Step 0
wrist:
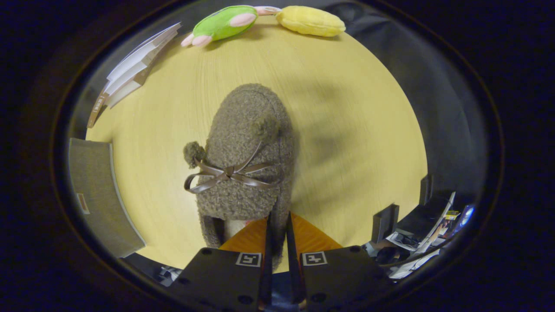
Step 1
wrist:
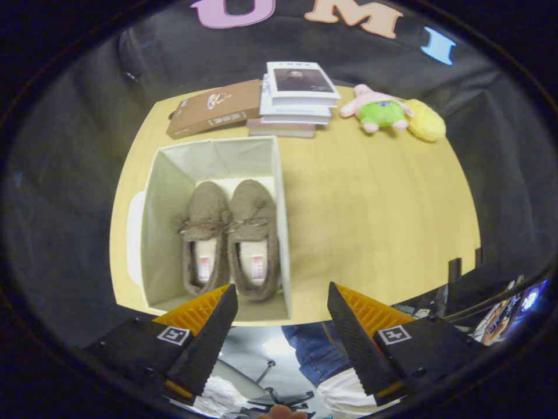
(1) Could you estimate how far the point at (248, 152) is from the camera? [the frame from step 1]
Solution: Close to 11.7 inches.
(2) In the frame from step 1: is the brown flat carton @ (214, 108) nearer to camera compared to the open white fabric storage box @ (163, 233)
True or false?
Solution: false
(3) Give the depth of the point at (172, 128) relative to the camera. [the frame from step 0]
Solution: I'd say 6.4 inches.
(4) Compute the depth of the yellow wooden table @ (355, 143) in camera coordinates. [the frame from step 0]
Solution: Maybe 7.2 inches.
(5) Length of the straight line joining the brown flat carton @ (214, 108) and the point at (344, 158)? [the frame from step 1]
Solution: Estimated: 14.8 inches.
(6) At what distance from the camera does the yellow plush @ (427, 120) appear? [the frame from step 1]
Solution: 15.9 inches or so.
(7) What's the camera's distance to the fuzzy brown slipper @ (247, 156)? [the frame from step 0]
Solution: Estimated at 3.6 inches.
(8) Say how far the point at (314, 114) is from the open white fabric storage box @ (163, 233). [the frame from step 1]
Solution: ~16.8 inches
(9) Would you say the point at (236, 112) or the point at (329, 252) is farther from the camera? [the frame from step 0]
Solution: I'd go with the point at (236, 112).
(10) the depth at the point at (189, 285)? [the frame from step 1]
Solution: 10.4 inches, roughly.
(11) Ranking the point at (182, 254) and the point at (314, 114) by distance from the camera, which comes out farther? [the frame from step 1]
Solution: I think the point at (314, 114).
